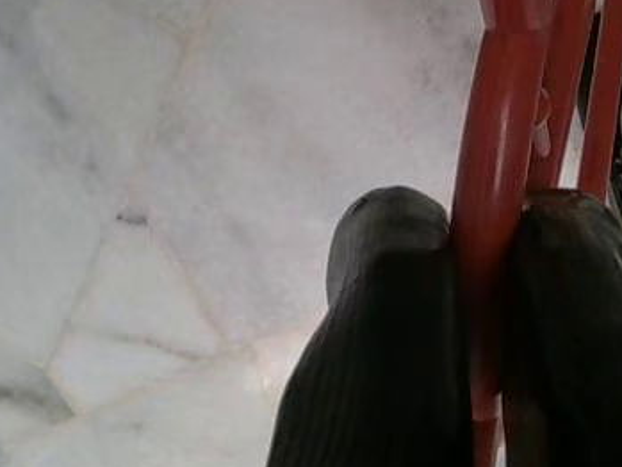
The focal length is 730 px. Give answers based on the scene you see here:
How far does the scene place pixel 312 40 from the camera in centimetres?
62.6

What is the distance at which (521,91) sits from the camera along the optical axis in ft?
0.241

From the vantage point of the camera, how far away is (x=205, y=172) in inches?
27.37

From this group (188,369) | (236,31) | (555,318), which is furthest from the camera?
(188,369)

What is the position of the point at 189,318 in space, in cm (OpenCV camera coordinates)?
(-11.5, 8.2, 74.7)

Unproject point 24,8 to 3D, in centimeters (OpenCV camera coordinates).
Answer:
(-26.6, -21.2, 71.1)

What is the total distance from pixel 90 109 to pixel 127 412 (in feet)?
1.041

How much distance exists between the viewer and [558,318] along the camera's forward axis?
0.216 ft

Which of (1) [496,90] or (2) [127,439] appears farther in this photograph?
(2) [127,439]

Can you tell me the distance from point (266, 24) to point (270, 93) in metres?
0.061

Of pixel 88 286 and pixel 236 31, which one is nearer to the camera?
pixel 236 31

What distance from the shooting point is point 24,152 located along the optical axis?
75.7 cm

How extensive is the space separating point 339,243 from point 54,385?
2.644 ft

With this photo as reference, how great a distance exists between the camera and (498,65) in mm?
73

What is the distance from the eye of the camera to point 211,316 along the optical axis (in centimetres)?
73.7

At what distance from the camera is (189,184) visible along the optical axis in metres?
0.704

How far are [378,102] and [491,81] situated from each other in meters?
0.558

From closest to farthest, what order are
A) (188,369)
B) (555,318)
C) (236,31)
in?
(555,318) < (236,31) < (188,369)

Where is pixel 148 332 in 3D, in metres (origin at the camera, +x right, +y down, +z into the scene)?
(-0.158, 0.098, 0.769)

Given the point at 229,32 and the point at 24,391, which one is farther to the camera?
the point at 24,391

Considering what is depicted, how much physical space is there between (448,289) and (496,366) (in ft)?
0.050

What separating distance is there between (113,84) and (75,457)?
0.413 metres

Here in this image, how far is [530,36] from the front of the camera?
0.238ft
